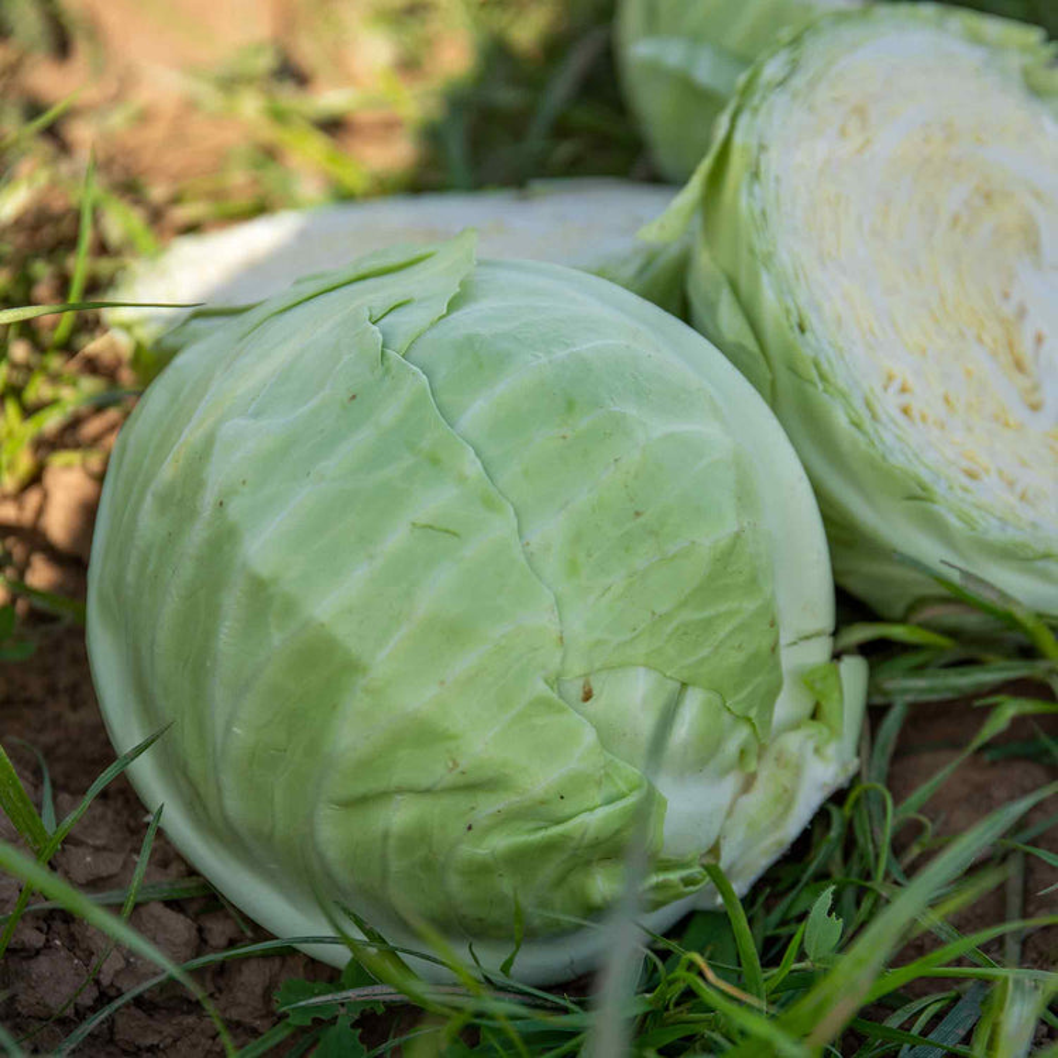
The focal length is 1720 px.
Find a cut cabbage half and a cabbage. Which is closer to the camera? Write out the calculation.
Cut cabbage half: at (408, 220), depth ≈ 58.4 cm
Cabbage: at (466, 607), depth ≈ 37.4 cm
Compare the depths: 37.4 < 58.4
Closer: cabbage
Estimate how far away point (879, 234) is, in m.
0.491
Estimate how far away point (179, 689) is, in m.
0.394
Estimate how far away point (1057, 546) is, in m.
0.460
